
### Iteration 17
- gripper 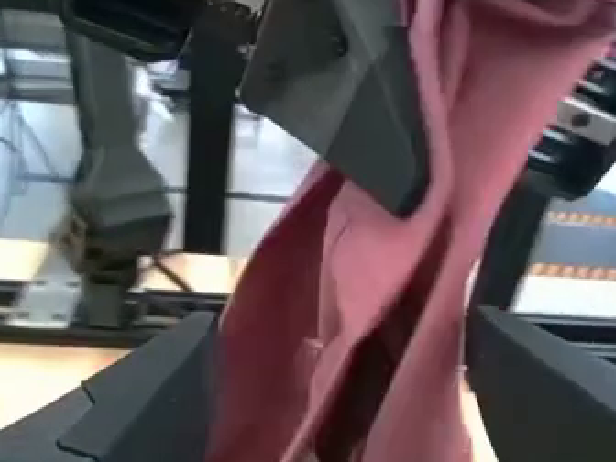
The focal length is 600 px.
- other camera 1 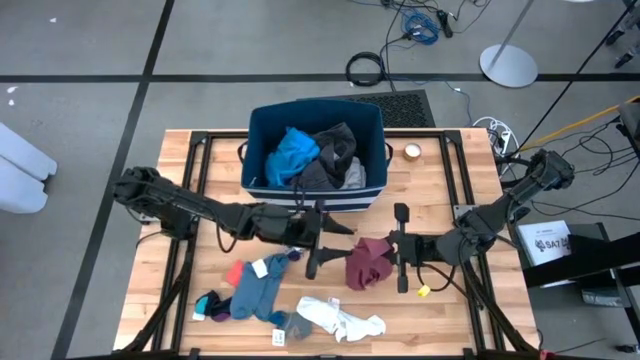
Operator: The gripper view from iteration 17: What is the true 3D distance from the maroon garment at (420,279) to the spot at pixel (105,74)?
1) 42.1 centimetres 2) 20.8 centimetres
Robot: 1) 42.1 centimetres
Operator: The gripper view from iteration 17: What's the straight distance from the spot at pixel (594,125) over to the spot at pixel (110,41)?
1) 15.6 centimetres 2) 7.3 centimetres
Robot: 1) 15.6 centimetres

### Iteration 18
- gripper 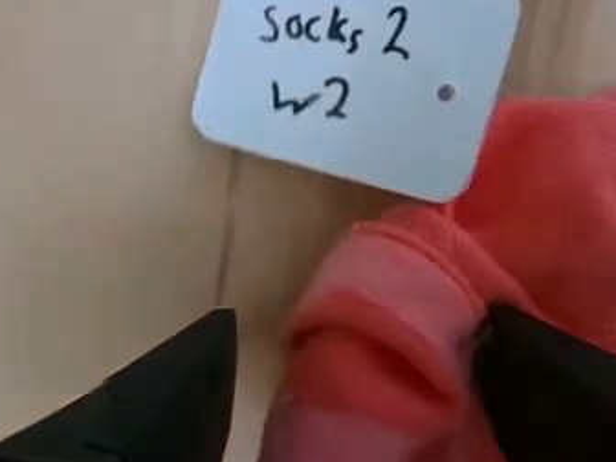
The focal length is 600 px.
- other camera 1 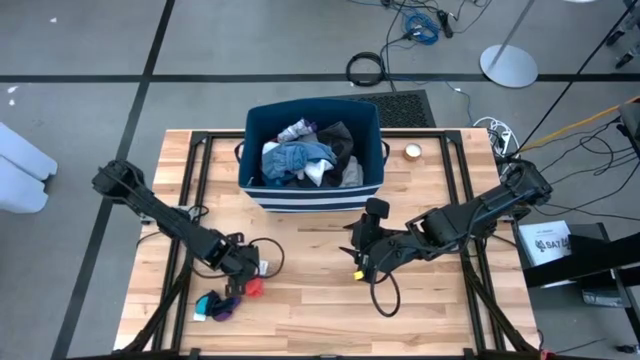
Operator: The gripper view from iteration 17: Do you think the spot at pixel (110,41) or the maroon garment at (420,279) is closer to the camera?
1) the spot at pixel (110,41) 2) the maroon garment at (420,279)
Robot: 2) the maroon garment at (420,279)
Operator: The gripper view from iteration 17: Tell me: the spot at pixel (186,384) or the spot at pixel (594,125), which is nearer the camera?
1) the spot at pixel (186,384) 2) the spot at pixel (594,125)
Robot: 1) the spot at pixel (186,384)
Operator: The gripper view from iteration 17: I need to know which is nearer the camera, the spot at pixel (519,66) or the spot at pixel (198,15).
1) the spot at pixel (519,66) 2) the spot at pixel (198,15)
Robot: 1) the spot at pixel (519,66)
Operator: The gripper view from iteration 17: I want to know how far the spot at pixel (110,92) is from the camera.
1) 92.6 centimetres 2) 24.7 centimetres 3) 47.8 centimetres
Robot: 3) 47.8 centimetres
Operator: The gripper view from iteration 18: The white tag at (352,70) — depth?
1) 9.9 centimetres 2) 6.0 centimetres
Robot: 1) 9.9 centimetres
